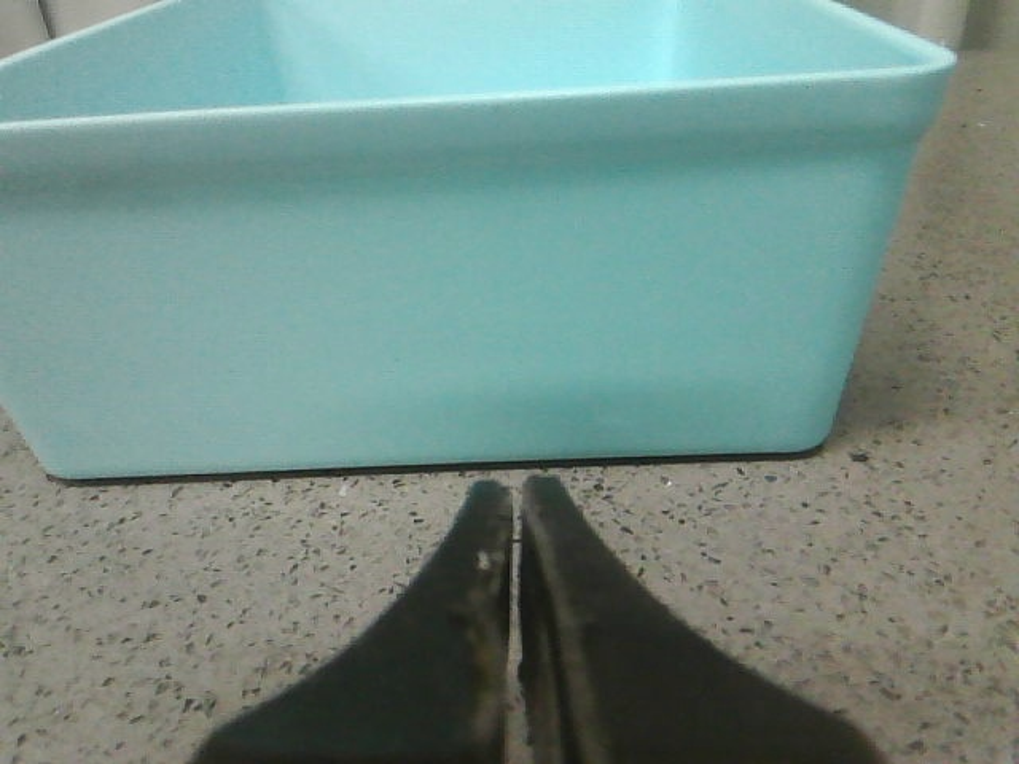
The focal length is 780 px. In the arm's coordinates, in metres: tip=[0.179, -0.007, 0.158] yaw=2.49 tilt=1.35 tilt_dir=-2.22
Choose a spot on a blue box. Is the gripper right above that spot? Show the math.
Blue box: at (464, 271)
Spot straight below the gripper: below the image
Gap right in the image: about -0.010 m
Gap up in the image: about 0.081 m
Image right, in the arm's axes = (cos(yaw), sin(yaw)) = (cos(2.49), sin(2.49)) = (-0.795, 0.606)
Image up, in the arm's axes = (-sin(yaw), cos(yaw)) = (-0.606, -0.795)
Move = gap right * image right + gap up * image up = -0.010 * (-0.795, 0.606) + 0.081 * (-0.606, -0.795) = (-0.041, -0.070) m
New position = tip + move = (0.179, -0.007) + (-0.041, -0.070) = (0.138, -0.077) m
Length of the move = sqrt((-0.041)^2 + (-0.070)^2) = 0.081 m
Lined up (within 0.02 m)? 0.081 >= 0.02, so no
